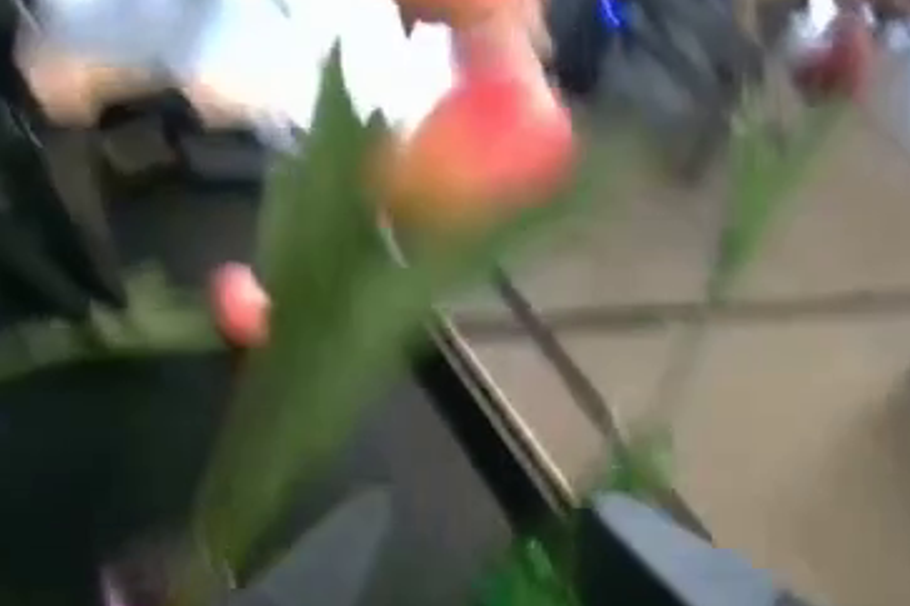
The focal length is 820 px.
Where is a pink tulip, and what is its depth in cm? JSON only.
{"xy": [239, 299], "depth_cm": 48.4}
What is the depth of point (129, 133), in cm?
56.7
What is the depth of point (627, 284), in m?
2.44
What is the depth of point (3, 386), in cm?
41.4
